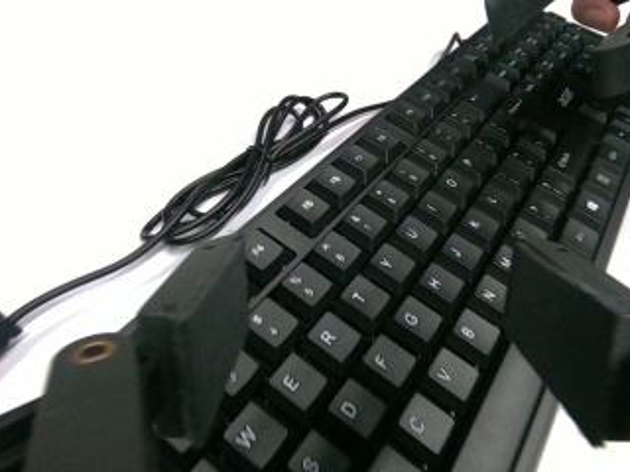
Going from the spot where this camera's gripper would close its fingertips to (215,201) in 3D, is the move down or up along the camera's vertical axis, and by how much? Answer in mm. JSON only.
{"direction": "up", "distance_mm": 23}

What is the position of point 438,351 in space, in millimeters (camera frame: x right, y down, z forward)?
(42, 40, 145)

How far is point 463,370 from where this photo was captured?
13.8 centimetres

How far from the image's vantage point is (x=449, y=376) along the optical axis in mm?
137

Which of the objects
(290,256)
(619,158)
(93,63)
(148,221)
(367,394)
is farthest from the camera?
(93,63)

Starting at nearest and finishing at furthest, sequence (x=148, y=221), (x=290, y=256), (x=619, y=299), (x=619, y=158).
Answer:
1. (x=619, y=299)
2. (x=290, y=256)
3. (x=148, y=221)
4. (x=619, y=158)

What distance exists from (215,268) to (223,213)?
106 millimetres

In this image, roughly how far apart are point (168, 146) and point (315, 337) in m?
0.13

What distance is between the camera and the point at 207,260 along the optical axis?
0.09 metres

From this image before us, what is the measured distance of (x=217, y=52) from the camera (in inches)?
10.80

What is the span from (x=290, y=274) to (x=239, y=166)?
0.242ft

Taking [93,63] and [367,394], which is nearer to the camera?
[367,394]

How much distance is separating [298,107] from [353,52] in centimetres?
7.7

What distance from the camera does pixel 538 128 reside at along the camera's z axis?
22.6cm

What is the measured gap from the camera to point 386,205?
0.18 metres

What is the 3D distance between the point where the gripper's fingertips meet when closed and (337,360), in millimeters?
41

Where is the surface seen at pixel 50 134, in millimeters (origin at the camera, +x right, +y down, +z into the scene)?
(-129, -49, 215)

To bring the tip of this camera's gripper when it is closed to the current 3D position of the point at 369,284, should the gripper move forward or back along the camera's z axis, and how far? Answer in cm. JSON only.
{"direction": "forward", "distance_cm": 4.1}

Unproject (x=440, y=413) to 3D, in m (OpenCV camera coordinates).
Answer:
(0.039, 0.055, 0.129)

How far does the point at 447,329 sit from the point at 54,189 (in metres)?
0.18

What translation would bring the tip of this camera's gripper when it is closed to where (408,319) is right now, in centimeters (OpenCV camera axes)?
(1.6, 2.2, 3.5)

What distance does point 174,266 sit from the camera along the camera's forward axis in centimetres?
17.7

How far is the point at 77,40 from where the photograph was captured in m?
0.27

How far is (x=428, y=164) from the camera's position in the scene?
0.20 metres

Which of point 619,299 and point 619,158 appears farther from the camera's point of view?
point 619,158

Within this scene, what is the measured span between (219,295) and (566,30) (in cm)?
34.7
